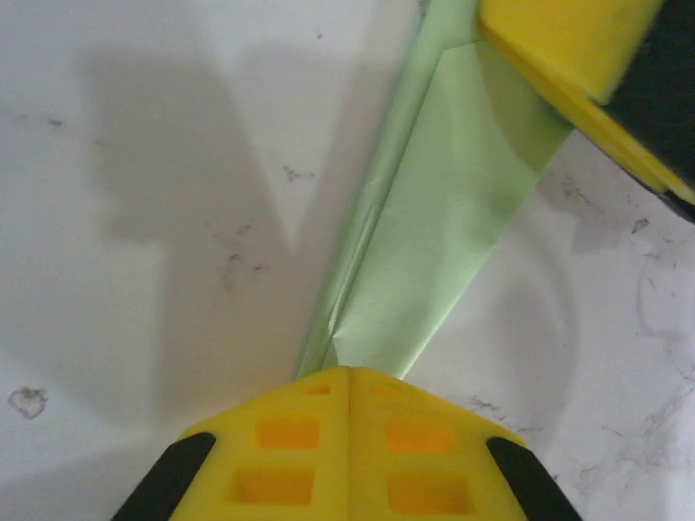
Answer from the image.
(1) Could you estimate how far pixel 620,144 is from the camera?
Solution: Its depth is about 86 millimetres.
(2) distance pixel 583,342 and the partly folded paper plane at 440,197
Solution: I get 98 millimetres.
(3) camera distance: pixel 218,256 less than the partly folded paper plane at 440,197? (Y/N)
Solution: Y
(4) If you stretched a string from pixel 151,104 straight to pixel 620,144, how long would it be?
Solution: approx 89 millimetres
(5) Please estimate how far pixel 218,256 lies from pixel 256,290.
Solution: roughly 10 millimetres
(6) What distance separates pixel 53,208 from the camera?
Solution: It's 61 millimetres away.
(7) Tell me the distance between the camera and pixel 615,62.
Solution: It's about 70 millimetres away.
(8) How far does pixel 53,208 sit from pixel 615,62?
Solution: I'd say 92 millimetres.
